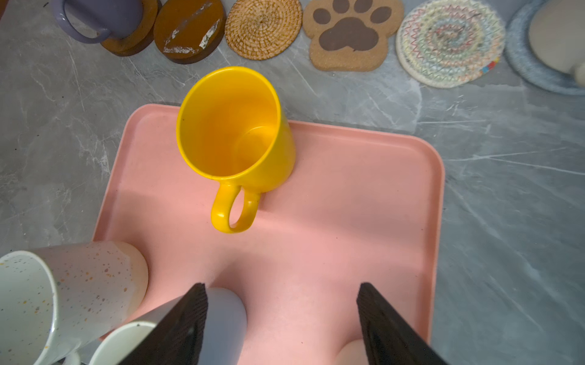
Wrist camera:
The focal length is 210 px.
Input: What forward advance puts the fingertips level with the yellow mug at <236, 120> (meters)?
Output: The yellow mug at <236, 120> is 0.159 meters ahead.
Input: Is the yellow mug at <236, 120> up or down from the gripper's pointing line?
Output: It's up.
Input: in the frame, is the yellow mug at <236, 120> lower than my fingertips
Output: No.
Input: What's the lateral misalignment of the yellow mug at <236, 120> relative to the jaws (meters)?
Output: That's 0.049 meters left.
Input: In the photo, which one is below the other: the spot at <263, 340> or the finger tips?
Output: The spot at <263, 340> appears below the finger tips in the photo.
